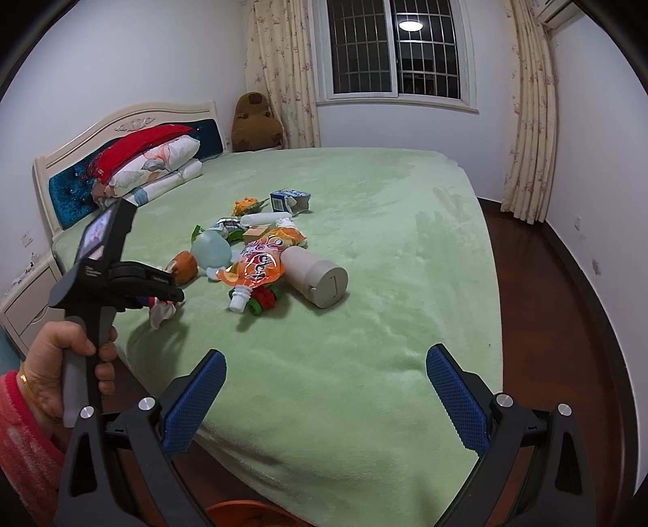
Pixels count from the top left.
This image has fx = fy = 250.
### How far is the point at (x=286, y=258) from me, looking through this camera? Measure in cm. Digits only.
28

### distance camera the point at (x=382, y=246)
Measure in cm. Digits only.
37

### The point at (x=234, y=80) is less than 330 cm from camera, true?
yep

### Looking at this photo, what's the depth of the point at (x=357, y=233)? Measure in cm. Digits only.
42

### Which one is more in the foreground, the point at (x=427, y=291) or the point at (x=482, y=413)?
point at (x=482, y=413)

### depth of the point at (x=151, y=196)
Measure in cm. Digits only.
105

